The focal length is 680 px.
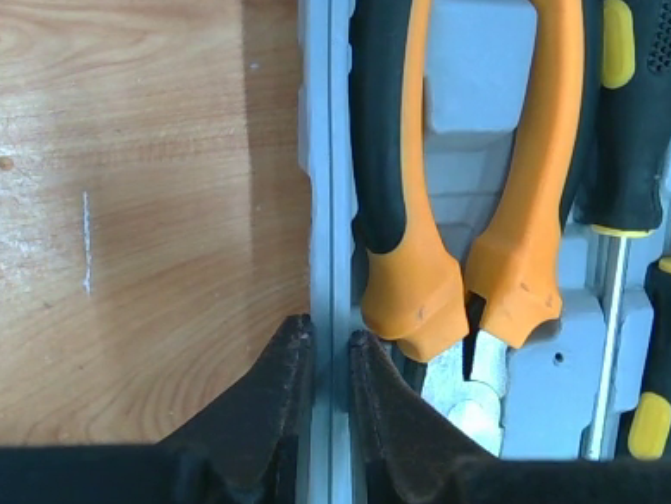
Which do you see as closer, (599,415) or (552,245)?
(552,245)

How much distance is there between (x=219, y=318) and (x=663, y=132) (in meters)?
0.110

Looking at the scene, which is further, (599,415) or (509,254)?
(599,415)

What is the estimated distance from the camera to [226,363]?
16.1 cm

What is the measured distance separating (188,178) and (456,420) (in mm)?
83

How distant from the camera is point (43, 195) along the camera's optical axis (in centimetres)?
14.1

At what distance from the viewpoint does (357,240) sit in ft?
0.473

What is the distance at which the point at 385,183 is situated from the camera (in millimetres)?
133

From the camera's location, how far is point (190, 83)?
0.144 metres

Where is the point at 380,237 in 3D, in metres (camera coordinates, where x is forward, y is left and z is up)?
(0.138, -0.009, 0.003)

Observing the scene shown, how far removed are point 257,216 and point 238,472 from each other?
0.296 ft

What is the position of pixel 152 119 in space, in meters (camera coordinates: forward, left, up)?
(0.143, 0.039, 0.028)

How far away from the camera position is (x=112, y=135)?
0.466 ft

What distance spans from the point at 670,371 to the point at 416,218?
0.086 metres

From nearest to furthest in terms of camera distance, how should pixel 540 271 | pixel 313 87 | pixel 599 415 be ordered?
pixel 313 87 → pixel 540 271 → pixel 599 415

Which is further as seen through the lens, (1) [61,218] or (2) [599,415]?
(2) [599,415]

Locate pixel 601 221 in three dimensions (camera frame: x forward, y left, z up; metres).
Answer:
(0.159, -0.063, 0.007)

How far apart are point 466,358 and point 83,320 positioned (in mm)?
87

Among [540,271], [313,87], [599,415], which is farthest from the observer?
[599,415]

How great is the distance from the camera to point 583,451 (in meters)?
0.176

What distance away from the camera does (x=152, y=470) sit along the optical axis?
3.4cm

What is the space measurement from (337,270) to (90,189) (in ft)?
0.182

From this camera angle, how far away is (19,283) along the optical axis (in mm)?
143
